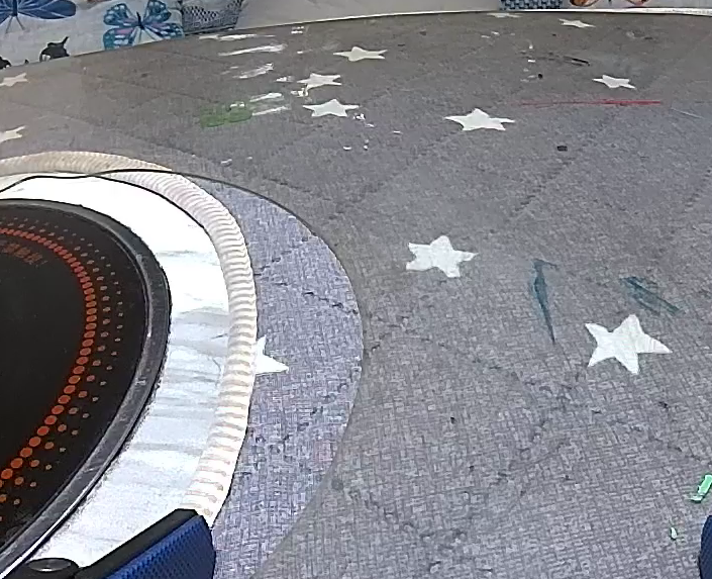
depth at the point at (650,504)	15.5 cm
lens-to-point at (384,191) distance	28.5 cm
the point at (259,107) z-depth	36.6 cm
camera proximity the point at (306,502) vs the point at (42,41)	the point at (306,502)
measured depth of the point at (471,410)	18.5 cm
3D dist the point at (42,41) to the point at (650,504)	164.7 cm
